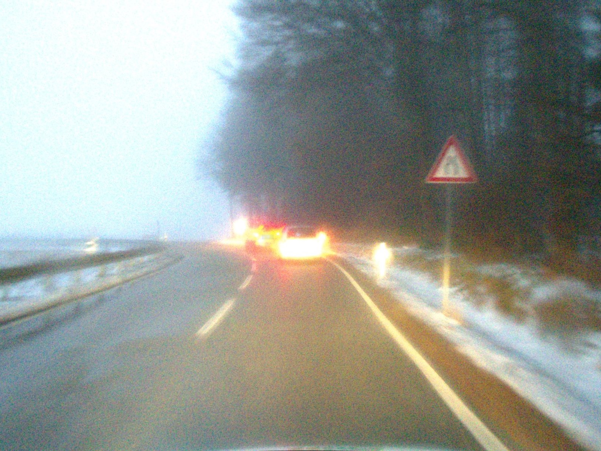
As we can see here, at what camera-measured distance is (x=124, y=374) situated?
626cm

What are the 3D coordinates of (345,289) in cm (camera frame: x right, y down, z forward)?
(106, 143, 1423)

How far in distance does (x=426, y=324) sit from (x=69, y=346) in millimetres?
4951

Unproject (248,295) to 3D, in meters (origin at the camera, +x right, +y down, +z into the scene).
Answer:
(-1.14, 1.46, 13.36)

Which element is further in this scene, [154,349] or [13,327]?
[13,327]

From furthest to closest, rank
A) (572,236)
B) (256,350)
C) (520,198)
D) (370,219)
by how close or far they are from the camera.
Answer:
(370,219) → (520,198) → (572,236) → (256,350)

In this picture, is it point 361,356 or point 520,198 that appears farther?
point 520,198

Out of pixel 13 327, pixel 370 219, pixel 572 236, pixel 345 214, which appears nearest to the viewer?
pixel 13 327

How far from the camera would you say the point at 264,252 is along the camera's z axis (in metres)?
34.3

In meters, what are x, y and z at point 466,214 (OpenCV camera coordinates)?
(5.84, -0.36, 21.27)

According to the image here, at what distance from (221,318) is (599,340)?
18.6 feet

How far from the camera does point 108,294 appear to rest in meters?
14.0

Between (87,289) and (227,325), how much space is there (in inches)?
235

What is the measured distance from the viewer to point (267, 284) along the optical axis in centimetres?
1564

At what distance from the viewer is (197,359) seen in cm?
701

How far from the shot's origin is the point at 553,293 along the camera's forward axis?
1228 centimetres

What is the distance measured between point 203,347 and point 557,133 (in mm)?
10563

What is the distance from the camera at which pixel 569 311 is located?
34.5 ft

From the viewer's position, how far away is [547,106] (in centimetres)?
1638

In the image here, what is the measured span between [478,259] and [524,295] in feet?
23.7

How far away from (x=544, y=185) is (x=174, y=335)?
37.4 feet

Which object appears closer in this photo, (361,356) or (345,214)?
(361,356)

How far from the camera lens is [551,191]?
15.0 meters
